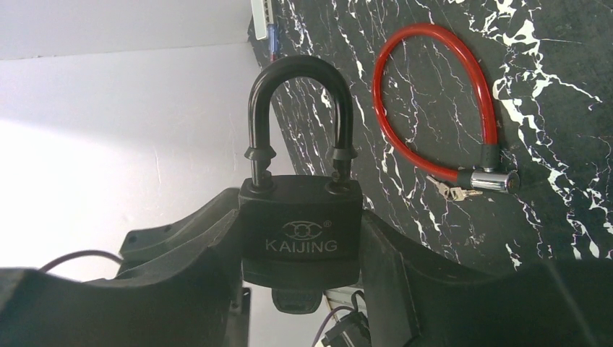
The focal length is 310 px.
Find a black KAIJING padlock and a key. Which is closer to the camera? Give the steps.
Black KAIJING padlock: at (301, 210), depth ~ 12.9 cm
Key: at (458, 194), depth ~ 39.2 cm
Depths: 12.9 < 39.2
Closer to the camera: black KAIJING padlock
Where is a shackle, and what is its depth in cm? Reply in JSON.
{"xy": [292, 66], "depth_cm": 11.4}
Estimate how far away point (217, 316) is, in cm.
9.8
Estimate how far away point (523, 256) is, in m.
0.339
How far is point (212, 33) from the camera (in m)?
0.856
